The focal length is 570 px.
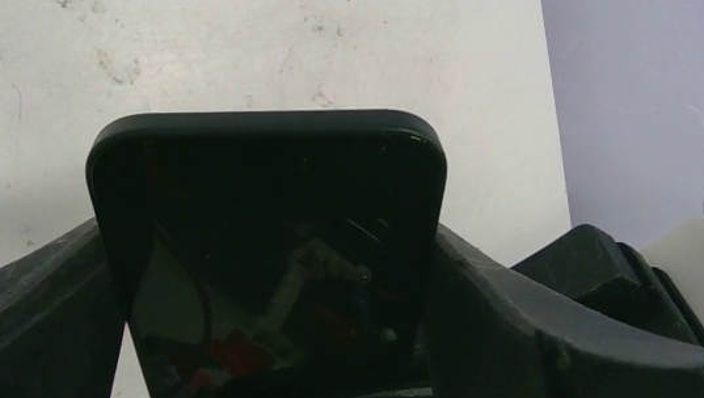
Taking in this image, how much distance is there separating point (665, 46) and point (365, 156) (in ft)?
2.070

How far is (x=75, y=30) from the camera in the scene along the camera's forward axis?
0.907 feet

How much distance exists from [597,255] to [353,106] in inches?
11.10

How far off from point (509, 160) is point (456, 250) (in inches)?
19.48

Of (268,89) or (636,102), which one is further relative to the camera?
(636,102)

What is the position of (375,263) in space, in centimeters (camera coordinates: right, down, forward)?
(0.5, 1.4, 12.3)

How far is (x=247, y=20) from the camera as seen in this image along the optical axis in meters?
0.356

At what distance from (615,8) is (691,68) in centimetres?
10.0

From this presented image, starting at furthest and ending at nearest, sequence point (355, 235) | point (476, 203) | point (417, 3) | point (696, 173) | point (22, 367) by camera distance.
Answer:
1. point (696, 173)
2. point (476, 203)
3. point (417, 3)
4. point (355, 235)
5. point (22, 367)

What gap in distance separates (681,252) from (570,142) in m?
0.572

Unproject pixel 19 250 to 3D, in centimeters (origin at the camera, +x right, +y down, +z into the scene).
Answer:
(-16.1, 2.6, 26.1)

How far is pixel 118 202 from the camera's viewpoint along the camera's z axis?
0.108 metres

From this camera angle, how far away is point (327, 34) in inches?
16.06

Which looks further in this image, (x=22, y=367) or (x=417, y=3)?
(x=417, y=3)

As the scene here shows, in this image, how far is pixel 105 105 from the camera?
290mm

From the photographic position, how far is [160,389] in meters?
0.143

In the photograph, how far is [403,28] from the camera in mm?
469

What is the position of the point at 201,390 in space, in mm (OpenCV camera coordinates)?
(-38, 49, 144)

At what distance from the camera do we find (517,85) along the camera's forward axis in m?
0.604

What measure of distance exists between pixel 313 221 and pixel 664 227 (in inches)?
26.14

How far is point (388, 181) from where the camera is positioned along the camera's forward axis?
11.1 centimetres

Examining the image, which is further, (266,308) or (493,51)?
(493,51)

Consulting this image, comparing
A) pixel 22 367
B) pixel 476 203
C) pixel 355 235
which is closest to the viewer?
pixel 22 367
